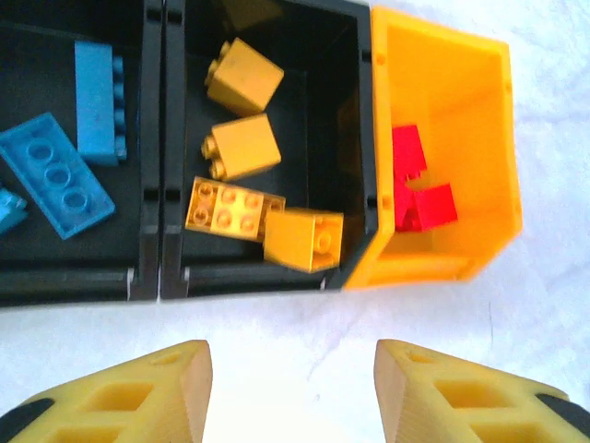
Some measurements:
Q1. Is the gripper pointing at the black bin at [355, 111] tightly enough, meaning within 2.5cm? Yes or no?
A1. no

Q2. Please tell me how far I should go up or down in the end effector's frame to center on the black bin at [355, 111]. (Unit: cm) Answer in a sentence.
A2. The up/down move of the end effector in its own frame that lines it up with the black bin at [355, 111] is 3.7cm up.

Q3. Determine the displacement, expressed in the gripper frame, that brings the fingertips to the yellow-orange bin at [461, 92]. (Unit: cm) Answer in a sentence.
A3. Expressed in the hand's own frame, the displacement to the yellow-orange bin at [461, 92] is 14.1cm right, 3.9cm up and 24.3cm forward.

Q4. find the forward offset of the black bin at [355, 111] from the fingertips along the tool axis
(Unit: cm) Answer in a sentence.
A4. The approach-axis offset between the TCP and the black bin at [355, 111] is 16.0cm.

